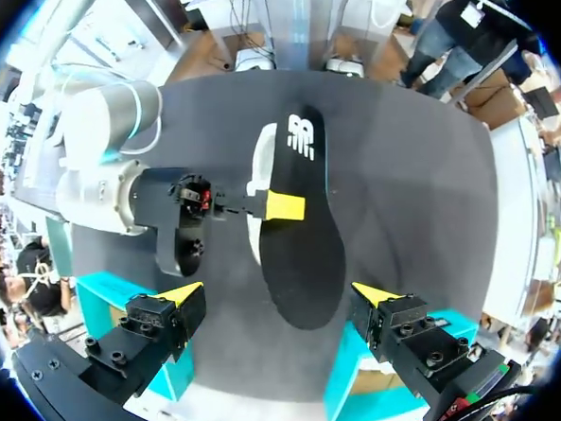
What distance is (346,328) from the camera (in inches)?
15.54

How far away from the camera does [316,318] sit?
0.192 m

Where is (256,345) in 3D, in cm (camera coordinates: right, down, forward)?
(-5.9, 34.5, 42.5)

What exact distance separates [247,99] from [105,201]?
0.422 m

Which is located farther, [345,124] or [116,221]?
[345,124]

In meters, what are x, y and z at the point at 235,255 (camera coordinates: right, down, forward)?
(-0.104, 0.104, 0.442)

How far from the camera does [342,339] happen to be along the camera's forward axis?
0.402 meters

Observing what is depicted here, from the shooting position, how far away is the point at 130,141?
19.15 inches

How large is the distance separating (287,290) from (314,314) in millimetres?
41

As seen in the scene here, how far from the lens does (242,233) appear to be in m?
0.444

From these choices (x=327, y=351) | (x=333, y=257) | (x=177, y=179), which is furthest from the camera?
(x=327, y=351)

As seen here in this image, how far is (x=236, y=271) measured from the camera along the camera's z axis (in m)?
0.439

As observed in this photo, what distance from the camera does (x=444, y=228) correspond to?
0.405 metres

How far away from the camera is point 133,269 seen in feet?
1.511

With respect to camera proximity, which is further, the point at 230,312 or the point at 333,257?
the point at 230,312

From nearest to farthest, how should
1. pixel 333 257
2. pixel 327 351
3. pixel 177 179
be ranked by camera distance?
pixel 177 179 < pixel 333 257 < pixel 327 351

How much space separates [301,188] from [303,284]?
3.87 inches

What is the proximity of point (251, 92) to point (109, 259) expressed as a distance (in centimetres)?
68.7

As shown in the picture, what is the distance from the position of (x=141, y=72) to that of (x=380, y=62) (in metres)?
2.336

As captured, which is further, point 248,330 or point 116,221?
point 248,330

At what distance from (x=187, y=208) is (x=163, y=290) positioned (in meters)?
0.416

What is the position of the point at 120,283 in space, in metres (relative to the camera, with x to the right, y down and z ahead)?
(-0.478, 0.219, 0.428)

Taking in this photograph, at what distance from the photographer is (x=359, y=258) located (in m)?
0.421
